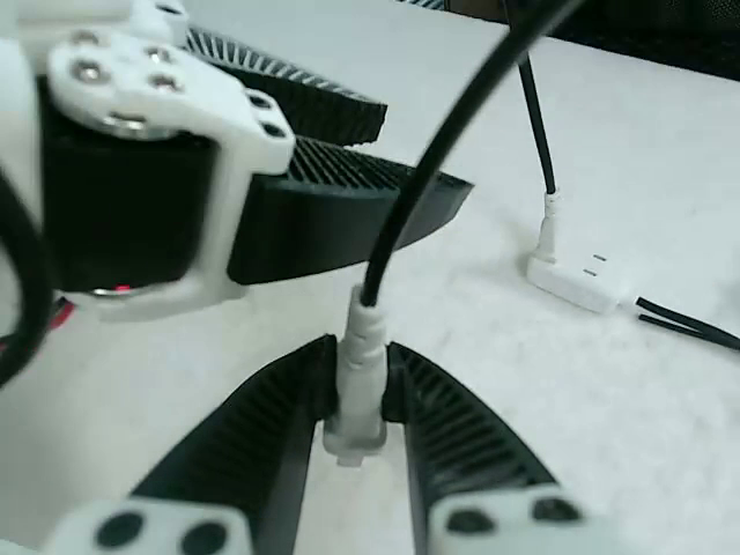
Is the point at [2, 494] nearer the camera than the point at [434, 30] is?
yes
Depth to the point at [31, 378], please. No need to be exact.
The camera is 288 mm from the point at [31, 378].
In this picture, how far from the camera is the plug at [356, 402]? No need to be exact.
I'd say 123 mm.
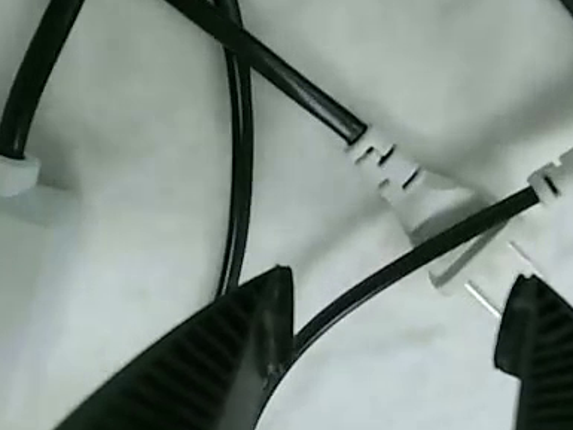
Is the point at [282, 325] nearer the camera than the point at [328, 393] is?
yes
Depth to the point at [560, 183], please. No need to be exact.
The camera is 134 mm from the point at [560, 183].
In this picture, how far from the camera is the point at [326, 179]? No need to be exact.
I'd say 146 mm.
